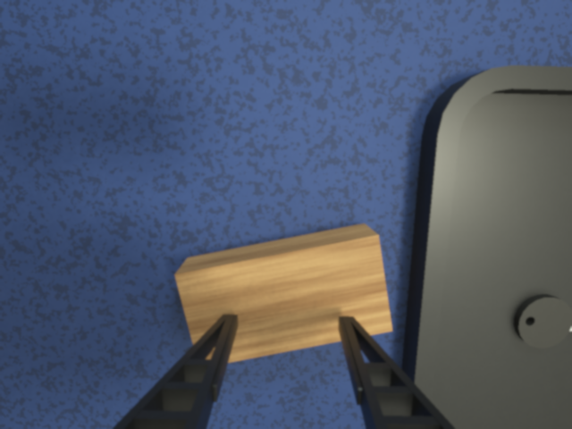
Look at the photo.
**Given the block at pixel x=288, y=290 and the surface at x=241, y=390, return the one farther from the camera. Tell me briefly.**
The surface at x=241, y=390, by depth.

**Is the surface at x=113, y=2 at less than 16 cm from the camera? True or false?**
true

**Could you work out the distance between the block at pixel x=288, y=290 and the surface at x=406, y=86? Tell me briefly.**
Roughly 8.7 cm.

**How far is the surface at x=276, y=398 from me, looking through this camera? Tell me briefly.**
Approximately 15.7 cm.

